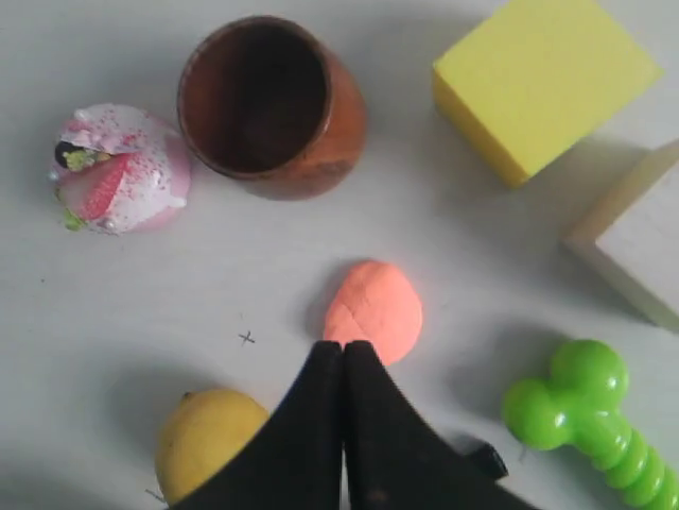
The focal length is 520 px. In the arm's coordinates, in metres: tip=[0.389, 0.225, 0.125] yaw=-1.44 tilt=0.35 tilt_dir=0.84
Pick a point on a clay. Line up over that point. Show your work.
Clay: at (373, 310)
Where the gripper would land: (403, 274)
Gap right in the image: about -0.014 m
Gap up in the image: about -0.018 m
Image right, in the arm's axes = (cos(yaw), sin(yaw)) = (cos(-1.44), sin(-1.44)) = (0.130, -0.991)
Image up, in the arm's axes = (-sin(yaw), cos(yaw)) = (0.991, 0.130)
Move = gap right * image right + gap up * image up = -0.014 * (0.130, -0.991) + (-0.018) * (0.991, 0.130) = (-0.020, 0.012) m
Goal = tip + move = (0.389, 0.225) + (-0.020, 0.012) = (0.369, 0.237) m
Length of the move = sqrt((-0.020)^2 + 0.012^2) = 0.023 m
Lined up before the move (within 0.02 m)? 0.023 >= 0.02, so no
